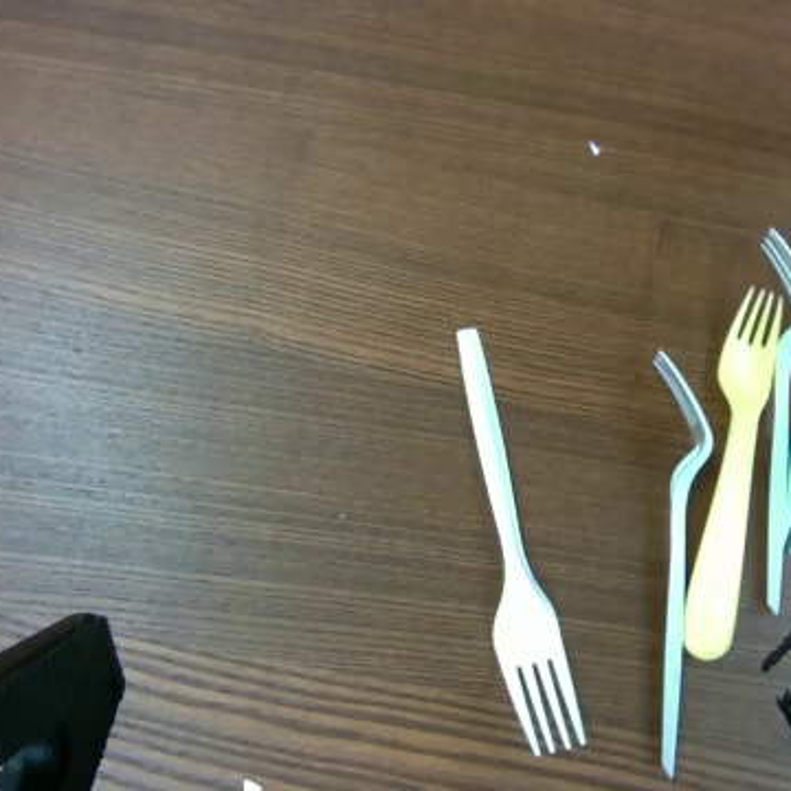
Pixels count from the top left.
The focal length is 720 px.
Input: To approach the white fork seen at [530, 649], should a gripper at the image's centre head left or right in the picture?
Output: Right
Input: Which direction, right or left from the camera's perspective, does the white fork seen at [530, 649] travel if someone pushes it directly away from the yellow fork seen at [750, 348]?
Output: Left
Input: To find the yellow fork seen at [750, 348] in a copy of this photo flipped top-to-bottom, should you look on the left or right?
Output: Right
